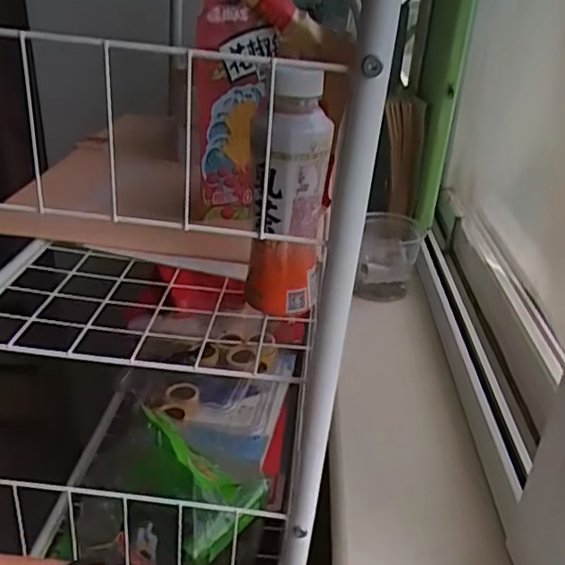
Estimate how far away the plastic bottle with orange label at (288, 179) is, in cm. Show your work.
Opposite edges: (295, 67), (285, 317)
Physical size: about 18.2 cm
Apparent size = sqrt((295 - 285)^2 + (317 - 67)^2) = 250 px
Focal length: about 600 px
Depth = focal length * physical size / apparent size = 600 * 18.2 / 250 = 43.7 cm
